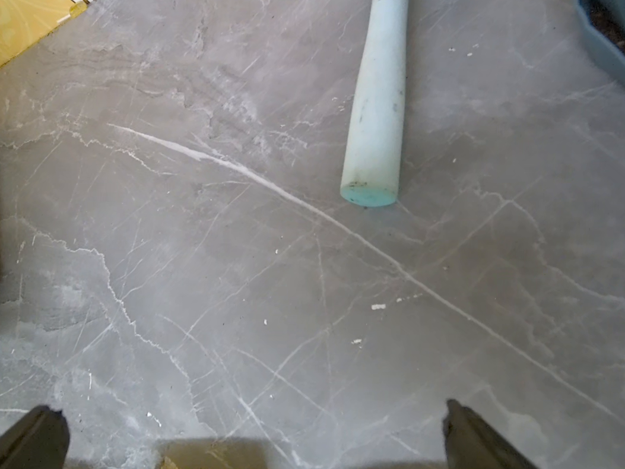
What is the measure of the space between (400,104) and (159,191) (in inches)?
6.59

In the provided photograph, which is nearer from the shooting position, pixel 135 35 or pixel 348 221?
pixel 348 221

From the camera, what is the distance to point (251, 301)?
217 millimetres

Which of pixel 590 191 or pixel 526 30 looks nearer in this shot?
pixel 590 191

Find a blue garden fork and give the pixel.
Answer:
[381, 45]

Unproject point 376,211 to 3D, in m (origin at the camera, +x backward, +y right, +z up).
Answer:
(-0.205, 0.030, 0.011)

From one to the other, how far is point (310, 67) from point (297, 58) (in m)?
0.01

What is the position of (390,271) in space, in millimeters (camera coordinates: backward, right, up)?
(-195, 34, -15)

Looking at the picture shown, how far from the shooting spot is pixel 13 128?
38.6 cm

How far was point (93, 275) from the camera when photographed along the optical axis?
0.27 m

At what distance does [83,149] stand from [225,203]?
0.17 metres

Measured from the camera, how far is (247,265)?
0.737 ft

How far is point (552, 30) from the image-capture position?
0.648 feet

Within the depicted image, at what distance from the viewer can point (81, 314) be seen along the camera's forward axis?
0.27 meters

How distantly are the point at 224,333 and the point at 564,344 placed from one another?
147mm

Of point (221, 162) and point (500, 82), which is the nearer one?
point (500, 82)

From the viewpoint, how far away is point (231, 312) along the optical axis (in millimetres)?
220

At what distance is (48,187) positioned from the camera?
0.33 meters
